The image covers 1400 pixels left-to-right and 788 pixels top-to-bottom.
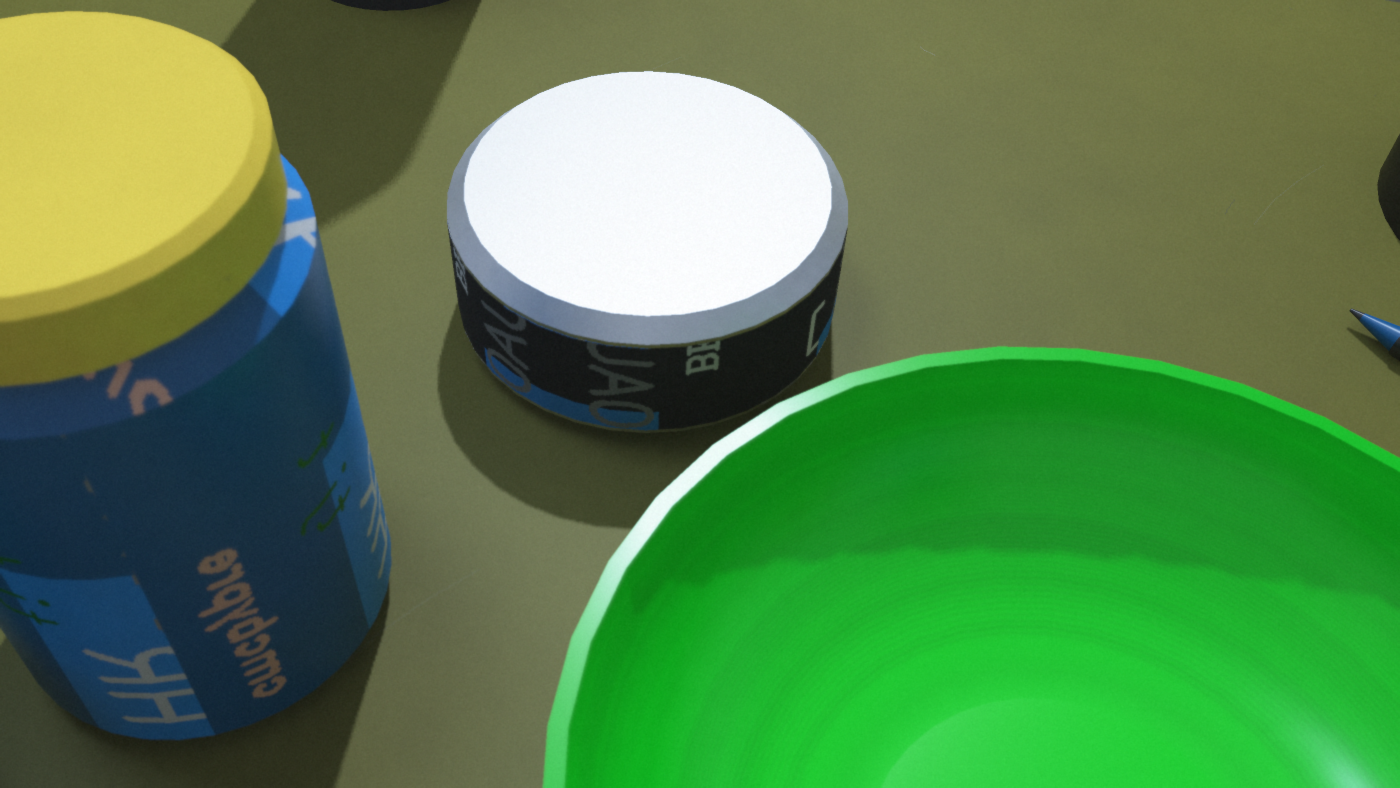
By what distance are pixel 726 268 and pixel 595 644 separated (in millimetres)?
92

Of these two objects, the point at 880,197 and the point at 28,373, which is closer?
the point at 28,373

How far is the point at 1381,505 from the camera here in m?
0.24

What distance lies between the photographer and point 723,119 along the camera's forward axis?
0.991 feet

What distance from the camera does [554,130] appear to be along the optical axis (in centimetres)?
29.7

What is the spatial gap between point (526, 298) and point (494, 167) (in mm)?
38

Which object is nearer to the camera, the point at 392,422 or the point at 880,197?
the point at 392,422

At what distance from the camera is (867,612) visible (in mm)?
251

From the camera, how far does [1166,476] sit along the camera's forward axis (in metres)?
0.26

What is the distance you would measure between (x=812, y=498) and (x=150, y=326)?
0.12 m

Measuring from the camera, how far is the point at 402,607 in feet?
0.85

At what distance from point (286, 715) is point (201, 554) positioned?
5.6 centimetres

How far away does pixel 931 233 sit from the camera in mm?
332

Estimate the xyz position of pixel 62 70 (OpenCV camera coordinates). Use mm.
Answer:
(-87, -44, 187)

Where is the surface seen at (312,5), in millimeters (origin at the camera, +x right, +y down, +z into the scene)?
(-109, -109, 384)

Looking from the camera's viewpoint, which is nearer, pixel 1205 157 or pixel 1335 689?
pixel 1335 689

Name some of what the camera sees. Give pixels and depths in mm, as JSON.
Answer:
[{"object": "can", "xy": [646, 250], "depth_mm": 274}]

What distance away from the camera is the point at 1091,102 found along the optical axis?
36.9cm
